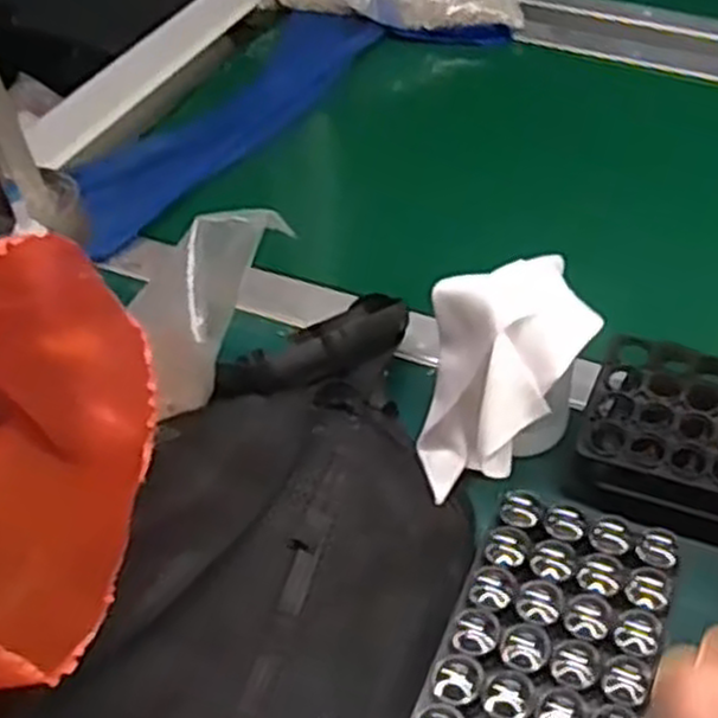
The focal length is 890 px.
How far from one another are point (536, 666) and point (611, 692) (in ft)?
0.11

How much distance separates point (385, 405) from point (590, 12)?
585 mm

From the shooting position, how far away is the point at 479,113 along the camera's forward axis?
0.92m

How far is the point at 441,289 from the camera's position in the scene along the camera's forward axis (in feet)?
1.65

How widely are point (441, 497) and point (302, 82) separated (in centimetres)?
49.8

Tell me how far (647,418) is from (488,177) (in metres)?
0.48

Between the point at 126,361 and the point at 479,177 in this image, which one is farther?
the point at 479,177

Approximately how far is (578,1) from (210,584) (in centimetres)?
77.0

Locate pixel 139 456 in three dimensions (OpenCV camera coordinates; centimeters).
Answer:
(-10.2, 4.7, 44.7)

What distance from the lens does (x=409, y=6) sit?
890 mm

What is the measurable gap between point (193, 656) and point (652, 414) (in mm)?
278

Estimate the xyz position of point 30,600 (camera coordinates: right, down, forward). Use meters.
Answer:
(-0.146, 0.109, 0.433)

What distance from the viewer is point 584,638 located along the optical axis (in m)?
0.40

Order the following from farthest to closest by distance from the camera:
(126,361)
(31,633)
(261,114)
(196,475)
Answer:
(261,114) → (196,475) → (126,361) → (31,633)

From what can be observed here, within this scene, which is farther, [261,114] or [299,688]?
[261,114]

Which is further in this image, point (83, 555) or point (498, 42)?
point (498, 42)

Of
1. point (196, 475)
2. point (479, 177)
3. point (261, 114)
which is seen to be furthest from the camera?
point (479, 177)

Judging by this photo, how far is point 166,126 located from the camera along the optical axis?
830 mm

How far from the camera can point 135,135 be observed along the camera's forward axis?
81.9cm

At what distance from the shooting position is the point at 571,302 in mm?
482

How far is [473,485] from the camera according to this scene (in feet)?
1.70

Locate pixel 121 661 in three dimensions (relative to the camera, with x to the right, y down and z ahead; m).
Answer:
(-0.112, 0.146, 0.452)

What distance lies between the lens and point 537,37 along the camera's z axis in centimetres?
88.3
